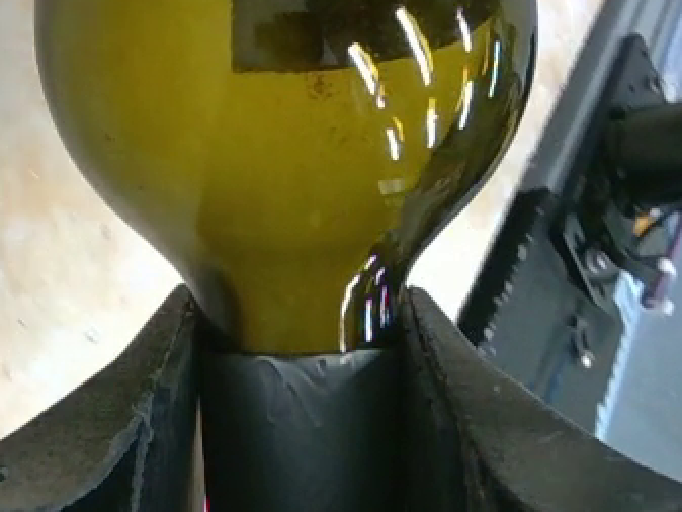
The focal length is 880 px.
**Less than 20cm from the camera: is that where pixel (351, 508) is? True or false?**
True.

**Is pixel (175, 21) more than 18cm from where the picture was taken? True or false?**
False.

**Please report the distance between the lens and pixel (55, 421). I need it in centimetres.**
9

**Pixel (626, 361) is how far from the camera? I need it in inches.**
21

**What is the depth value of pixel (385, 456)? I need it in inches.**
5

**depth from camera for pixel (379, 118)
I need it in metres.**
0.11

